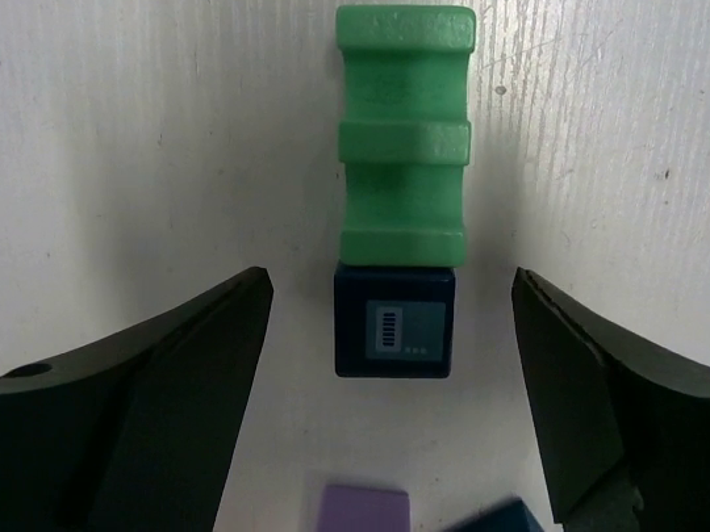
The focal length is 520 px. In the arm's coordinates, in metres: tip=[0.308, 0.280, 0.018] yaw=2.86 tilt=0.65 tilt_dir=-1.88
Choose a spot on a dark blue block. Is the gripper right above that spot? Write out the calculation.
Dark blue block: at (392, 309)
Where the gripper would land: (390, 281)
Gap right in the image ≈ 0.000 m
Gap up in the image ≈ 0.002 m
Image right, in the arm's axes = (cos(yaw), sin(yaw)) = (cos(2.86), sin(2.86)) = (-0.961, 0.278)
Image up, in the arm's axes = (-sin(yaw), cos(yaw)) = (-0.278, -0.961)
Move = gap right × image right + gap up × image up = 0.000 × (-0.961, 0.278) + 0.002 × (-0.278, -0.961) = (-0.001, -0.002) m
New position = tip + move = (0.308, 0.280) + (-0.001, -0.002) = (0.307, 0.278) m
Length of the move = √((-0.001)² + (-0.002)²) = 0.002 m
Lined up (within 0.02 m)? 0.002 < 0.02, so yes
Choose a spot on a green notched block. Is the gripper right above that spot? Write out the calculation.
Green notched block: at (404, 132)
Where the gripper would land: (390, 281)
Gap right in the image ≈ 0.003 m
Gap up in the image ≈ 0.045 m
Image right, in the arm's axes = (cos(yaw), sin(yaw)) = (cos(2.86), sin(2.86)) = (-0.961, 0.278)
Image up, in the arm's axes = (-sin(yaw), cos(yaw)) = (-0.278, -0.961)
Move = gap right × image right + gap up × image up = 0.003 × (-0.961, 0.278) + 0.045 × (-0.278, -0.961) = (-0.015, -0.042) m
New position = tip + move = (0.308, 0.280) + (-0.015, -0.042) = (0.293, 0.238) m
Length of the move = √((-0.015)² + (-0.042)²) = 0.045 m
Lined up (within 0.02 m)? 0.045 ≥ 0.02, so no
